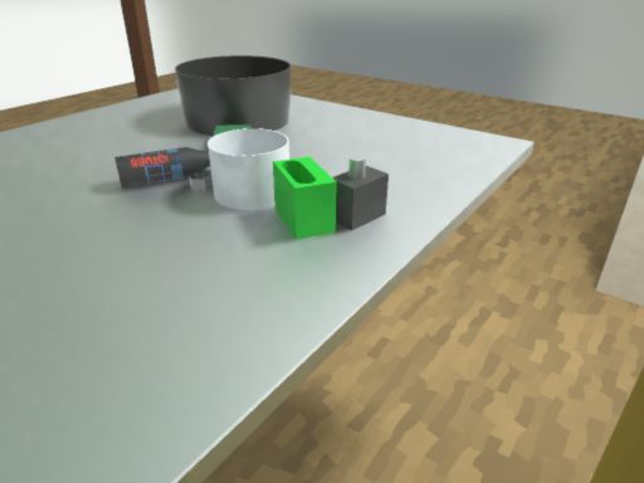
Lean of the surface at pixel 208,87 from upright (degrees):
2
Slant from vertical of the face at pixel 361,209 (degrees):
0
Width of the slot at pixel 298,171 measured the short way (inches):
1
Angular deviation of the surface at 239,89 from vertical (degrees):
2
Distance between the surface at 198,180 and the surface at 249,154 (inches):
4
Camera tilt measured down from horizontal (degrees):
31
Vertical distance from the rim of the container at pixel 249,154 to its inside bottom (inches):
3
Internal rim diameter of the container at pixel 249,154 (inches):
5
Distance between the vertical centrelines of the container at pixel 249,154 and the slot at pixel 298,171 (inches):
5
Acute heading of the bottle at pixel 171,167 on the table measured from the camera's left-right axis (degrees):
25
